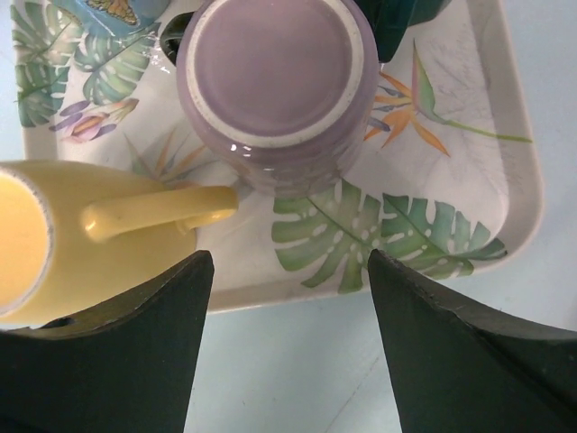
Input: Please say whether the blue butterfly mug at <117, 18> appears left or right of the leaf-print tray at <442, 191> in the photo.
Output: left
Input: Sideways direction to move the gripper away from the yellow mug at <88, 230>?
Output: right
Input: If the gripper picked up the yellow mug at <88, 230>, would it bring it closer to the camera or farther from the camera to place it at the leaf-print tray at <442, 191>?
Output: farther
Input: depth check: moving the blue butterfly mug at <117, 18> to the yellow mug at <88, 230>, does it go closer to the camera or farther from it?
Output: closer
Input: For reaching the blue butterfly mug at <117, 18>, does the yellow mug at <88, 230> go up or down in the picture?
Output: up
